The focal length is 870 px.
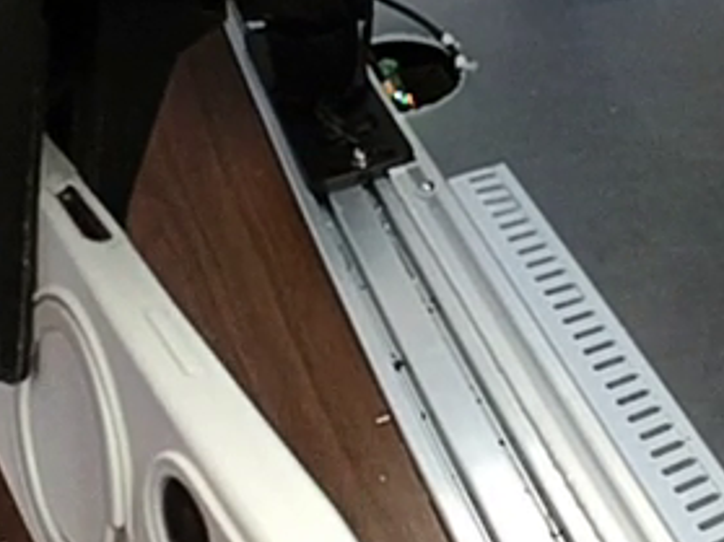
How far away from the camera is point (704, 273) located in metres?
0.461

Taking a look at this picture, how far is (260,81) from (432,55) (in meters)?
0.127

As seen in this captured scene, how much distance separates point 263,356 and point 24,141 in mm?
310

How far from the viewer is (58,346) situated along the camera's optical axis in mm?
155

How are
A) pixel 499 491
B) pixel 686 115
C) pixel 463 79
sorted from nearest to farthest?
pixel 499 491
pixel 686 115
pixel 463 79

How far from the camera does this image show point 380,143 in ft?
1.809

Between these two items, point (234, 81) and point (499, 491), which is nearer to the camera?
point (499, 491)

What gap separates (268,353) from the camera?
456mm

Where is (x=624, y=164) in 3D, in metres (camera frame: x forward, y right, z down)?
(0.527, 0.164, -0.066)

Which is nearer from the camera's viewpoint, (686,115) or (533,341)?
(533,341)

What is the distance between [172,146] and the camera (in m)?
0.587

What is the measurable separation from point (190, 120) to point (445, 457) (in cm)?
32.2

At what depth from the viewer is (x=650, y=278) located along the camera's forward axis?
1.519ft

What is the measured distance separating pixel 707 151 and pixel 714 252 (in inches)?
3.60

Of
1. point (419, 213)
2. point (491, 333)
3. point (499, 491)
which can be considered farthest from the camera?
point (419, 213)

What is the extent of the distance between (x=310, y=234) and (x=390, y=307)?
75mm

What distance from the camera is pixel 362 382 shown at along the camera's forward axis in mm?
439

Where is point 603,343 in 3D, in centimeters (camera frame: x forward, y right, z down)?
(43.7, 12.4, 3.8)

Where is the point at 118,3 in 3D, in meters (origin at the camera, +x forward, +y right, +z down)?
(0.164, -0.049, -0.052)

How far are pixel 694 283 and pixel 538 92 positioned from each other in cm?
19.6

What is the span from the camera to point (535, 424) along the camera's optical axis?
410 mm

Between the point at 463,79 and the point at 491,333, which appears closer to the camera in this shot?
the point at 491,333

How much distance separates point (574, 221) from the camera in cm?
49.9
